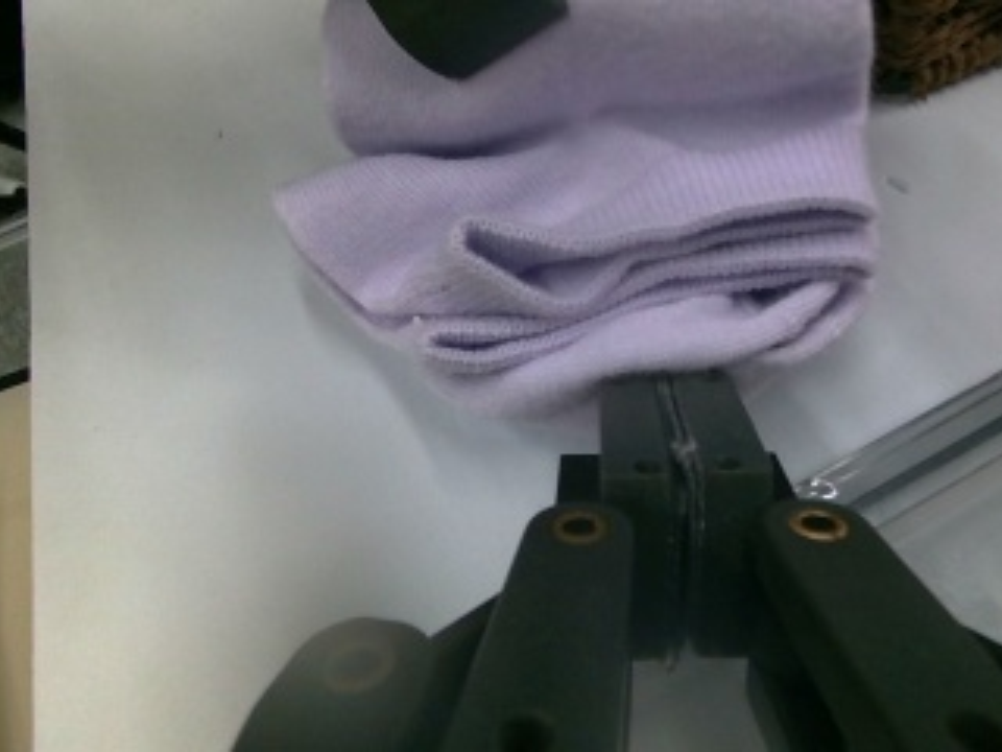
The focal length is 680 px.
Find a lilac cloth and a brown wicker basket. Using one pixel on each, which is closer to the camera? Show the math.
Lilac cloth: at (590, 224), depth ≈ 9.2 cm
Brown wicker basket: at (944, 39), depth ≈ 13.1 cm
Depths: 9.2 < 13.1
Closer to the camera: lilac cloth
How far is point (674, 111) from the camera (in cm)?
9.5
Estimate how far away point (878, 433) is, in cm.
11.1
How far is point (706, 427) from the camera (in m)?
0.08
